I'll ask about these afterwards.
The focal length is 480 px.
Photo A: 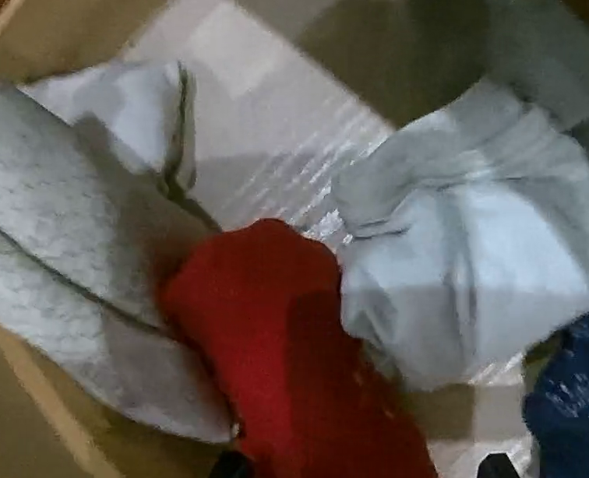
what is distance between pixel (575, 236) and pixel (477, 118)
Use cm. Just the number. 4.4
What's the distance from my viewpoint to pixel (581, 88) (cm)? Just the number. 13.2
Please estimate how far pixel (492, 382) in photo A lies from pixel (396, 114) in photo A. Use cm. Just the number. 11.1
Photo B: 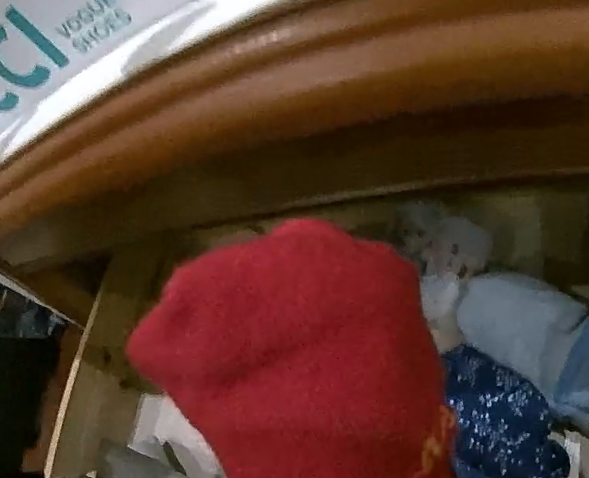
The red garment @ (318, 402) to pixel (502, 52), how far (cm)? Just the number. 7.0
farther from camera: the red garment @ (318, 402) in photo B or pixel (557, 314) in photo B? pixel (557, 314) in photo B
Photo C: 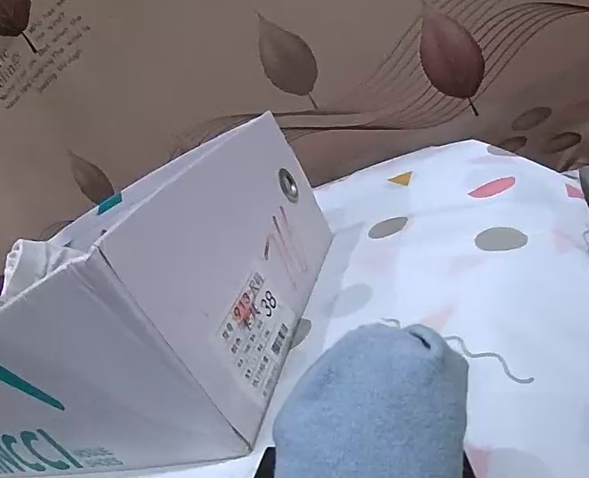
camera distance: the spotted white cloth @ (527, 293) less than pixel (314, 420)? No
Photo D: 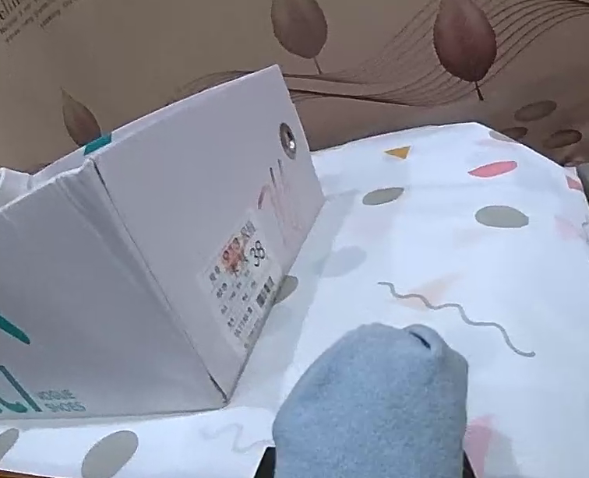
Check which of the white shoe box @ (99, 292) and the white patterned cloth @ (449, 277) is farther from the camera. white patterned cloth
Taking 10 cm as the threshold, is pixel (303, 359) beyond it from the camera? Yes
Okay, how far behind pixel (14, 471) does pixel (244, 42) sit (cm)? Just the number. 25.8
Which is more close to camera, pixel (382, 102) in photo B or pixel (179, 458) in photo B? pixel (382, 102) in photo B
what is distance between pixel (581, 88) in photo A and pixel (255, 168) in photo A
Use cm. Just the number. 12.8
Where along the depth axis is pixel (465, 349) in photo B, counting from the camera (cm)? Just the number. 23.4
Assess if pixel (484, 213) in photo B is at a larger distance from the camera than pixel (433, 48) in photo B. Yes
